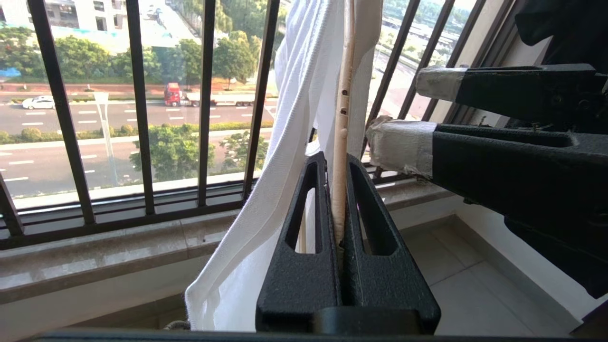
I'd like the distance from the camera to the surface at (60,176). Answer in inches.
27.5 in
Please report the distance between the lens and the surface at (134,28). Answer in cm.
60.1 cm
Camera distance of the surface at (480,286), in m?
1.306 m
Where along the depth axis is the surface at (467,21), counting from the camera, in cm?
95.9 cm
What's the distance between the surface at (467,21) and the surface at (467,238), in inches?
39.8 in
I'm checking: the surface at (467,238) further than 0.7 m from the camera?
yes
